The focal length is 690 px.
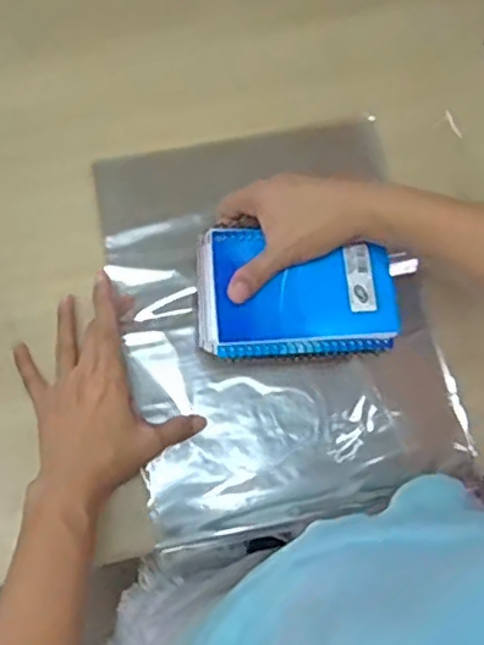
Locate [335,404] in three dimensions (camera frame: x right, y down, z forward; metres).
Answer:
(0.074, 0.068, 0.588)

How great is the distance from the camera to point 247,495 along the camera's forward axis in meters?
0.563

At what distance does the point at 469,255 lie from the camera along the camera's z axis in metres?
0.441

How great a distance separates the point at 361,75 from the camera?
0.627 meters

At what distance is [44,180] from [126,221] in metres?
0.080

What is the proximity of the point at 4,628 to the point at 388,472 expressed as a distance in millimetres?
324

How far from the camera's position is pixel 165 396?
1.820 feet

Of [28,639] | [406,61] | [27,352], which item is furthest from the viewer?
[406,61]

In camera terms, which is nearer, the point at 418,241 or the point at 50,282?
the point at 418,241

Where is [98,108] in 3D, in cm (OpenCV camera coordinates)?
(-13.2, -19.6, 61.2)

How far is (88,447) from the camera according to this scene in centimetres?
47.6

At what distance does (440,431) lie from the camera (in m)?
0.584

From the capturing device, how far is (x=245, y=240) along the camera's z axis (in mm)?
498

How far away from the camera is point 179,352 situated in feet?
1.866

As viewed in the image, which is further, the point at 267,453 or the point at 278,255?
the point at 267,453

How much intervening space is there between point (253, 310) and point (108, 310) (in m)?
0.108

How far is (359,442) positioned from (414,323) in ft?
0.352

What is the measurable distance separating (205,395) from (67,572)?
19.6 centimetres

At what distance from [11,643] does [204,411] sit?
0.784ft

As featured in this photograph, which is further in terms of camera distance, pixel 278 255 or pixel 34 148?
pixel 34 148

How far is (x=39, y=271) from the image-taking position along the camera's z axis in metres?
0.565

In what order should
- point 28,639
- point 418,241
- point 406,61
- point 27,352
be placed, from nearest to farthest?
point 28,639
point 418,241
point 27,352
point 406,61

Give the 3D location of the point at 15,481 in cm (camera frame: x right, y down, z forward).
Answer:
(-18.0, 12.7, 53.3)
